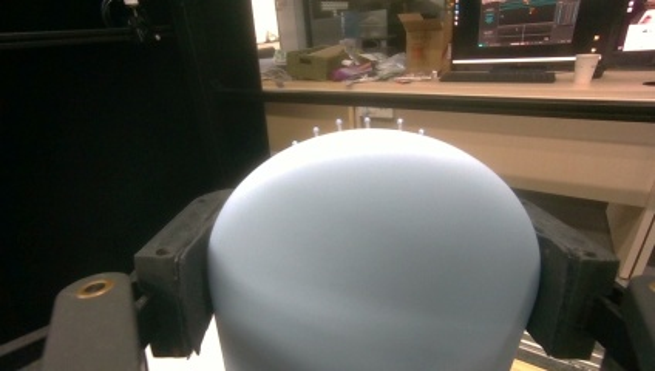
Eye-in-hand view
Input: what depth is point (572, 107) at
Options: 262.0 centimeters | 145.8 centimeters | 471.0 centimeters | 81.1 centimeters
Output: 81.1 centimeters
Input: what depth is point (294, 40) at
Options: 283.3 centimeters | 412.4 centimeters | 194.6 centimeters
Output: 283.3 centimeters
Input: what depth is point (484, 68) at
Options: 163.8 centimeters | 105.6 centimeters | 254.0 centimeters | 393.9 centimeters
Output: 163.8 centimeters
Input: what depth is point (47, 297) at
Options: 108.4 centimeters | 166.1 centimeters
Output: 108.4 centimeters
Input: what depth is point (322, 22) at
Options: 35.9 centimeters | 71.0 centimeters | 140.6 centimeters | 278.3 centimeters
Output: 278.3 centimeters
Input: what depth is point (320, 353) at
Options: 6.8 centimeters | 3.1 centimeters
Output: 6.8 centimeters
